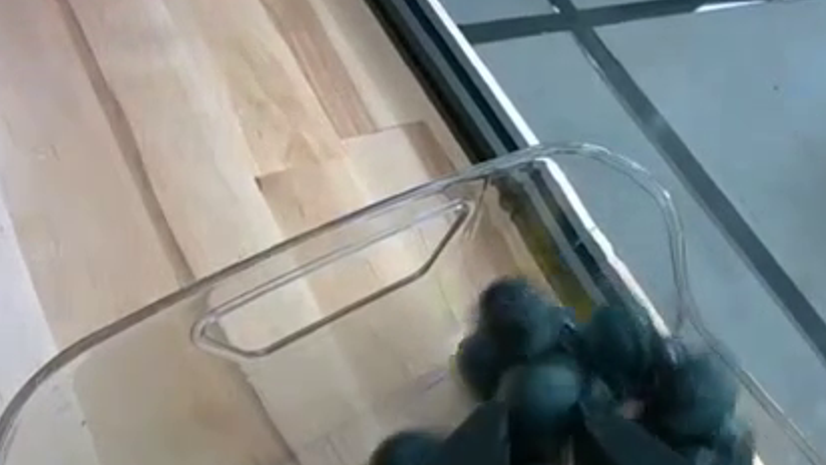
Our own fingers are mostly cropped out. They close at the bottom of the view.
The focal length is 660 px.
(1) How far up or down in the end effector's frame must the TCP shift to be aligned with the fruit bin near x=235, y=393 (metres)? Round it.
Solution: down 0.05 metres
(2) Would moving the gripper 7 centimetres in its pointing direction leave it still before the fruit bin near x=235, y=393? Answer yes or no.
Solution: yes
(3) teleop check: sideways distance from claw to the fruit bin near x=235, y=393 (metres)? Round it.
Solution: left 0.10 metres
